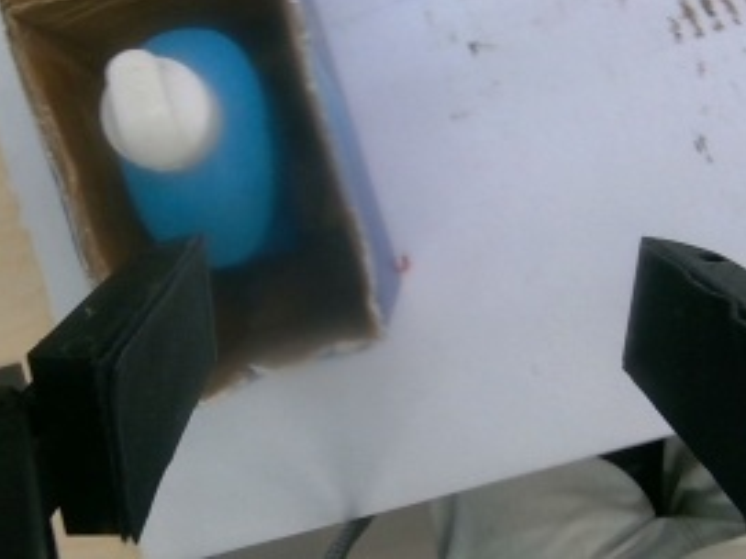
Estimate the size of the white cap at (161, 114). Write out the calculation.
True size ≈ 3.4 cm
Opposite edges: (103, 95), (218, 133)
Size in pixels = √((218 − 103)² + (133 − 95)²) = 121 px
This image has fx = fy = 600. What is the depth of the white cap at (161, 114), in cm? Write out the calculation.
Depth = focal length × true size ÷ size in pixels = 600 × 3.4 ÷ 121 = 16.9 cm
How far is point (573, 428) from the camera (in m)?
0.361
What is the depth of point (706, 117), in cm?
34.7
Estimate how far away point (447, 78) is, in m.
0.356
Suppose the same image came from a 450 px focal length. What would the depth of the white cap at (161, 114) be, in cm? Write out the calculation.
Depth = focal length × true size ÷ size in pixels = 450 × 3.4 ÷ 121 = 12.6 cm
